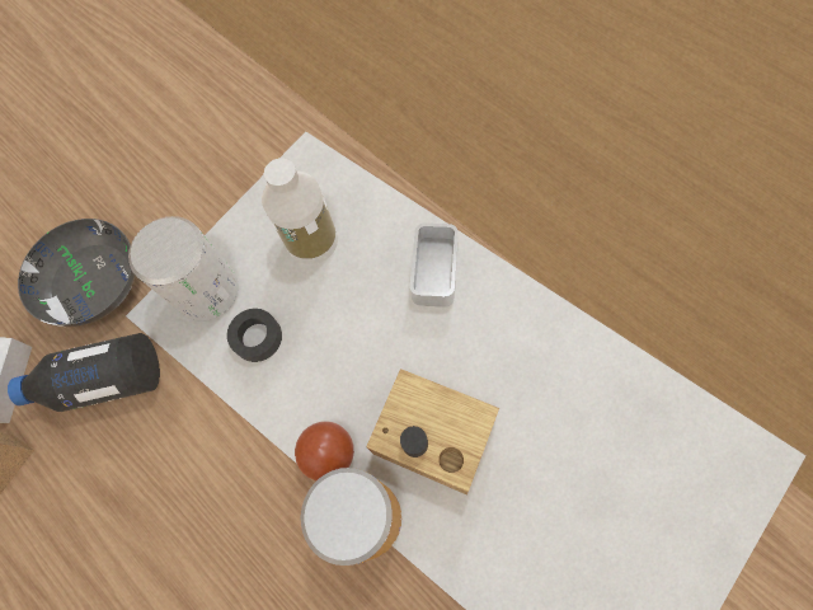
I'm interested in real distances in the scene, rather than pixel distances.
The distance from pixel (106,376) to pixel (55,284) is 6.8 inches.
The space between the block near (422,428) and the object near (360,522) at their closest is 0.9 inches.
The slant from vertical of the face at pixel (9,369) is 1°.
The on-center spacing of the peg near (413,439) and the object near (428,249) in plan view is 7.8 inches.
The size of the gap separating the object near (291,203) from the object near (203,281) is 2.5 inches.
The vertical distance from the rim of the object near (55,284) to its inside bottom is 1.2 inches.
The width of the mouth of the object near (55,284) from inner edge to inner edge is 5.0 inches.
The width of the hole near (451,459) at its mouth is 0.9 inches.
